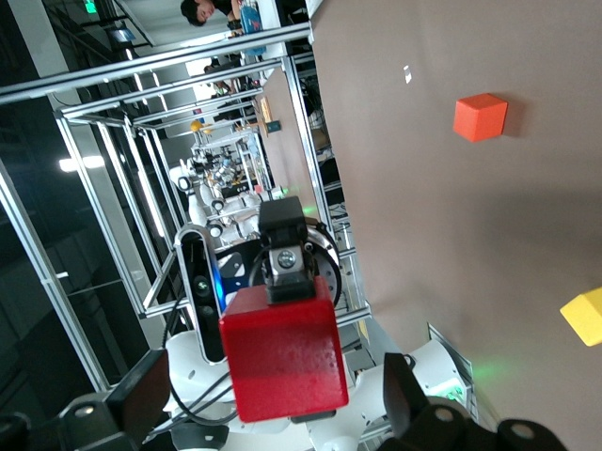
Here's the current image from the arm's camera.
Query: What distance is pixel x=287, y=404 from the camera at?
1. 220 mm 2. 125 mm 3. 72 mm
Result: 1
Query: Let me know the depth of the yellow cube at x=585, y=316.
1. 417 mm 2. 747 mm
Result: 1
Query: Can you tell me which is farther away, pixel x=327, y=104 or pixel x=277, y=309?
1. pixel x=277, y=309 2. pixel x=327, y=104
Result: 2
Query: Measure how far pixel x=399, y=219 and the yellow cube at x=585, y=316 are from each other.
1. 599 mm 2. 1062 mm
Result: 1
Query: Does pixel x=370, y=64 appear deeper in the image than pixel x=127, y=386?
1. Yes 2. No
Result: 1
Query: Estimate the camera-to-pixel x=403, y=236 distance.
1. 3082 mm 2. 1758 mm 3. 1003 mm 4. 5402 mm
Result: 3
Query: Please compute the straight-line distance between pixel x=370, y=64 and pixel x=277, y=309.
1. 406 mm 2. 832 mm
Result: 2
